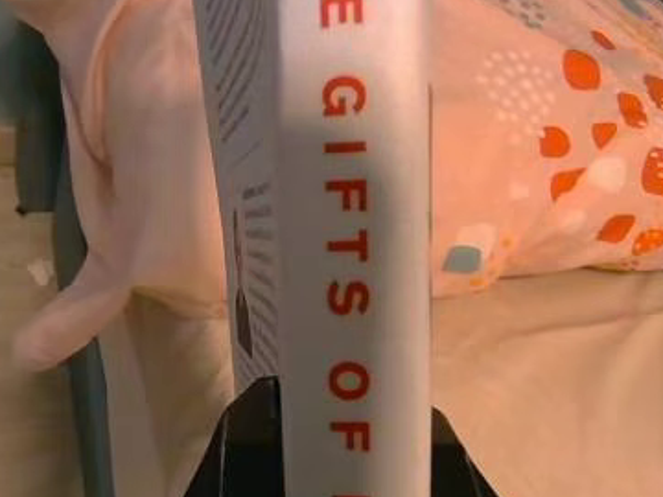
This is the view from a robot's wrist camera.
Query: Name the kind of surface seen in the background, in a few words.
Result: A pale, cloth-covered surface, like a bed
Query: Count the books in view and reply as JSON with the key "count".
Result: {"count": 1}
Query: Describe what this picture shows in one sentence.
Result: A white book with red lettering on its spine, including the words "GIFTS OF", is held upright by dark gripper fingers in front of pink fabric, some of it patterned with orange shapes, on a pale cloth surface.
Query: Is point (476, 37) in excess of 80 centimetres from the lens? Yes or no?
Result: No
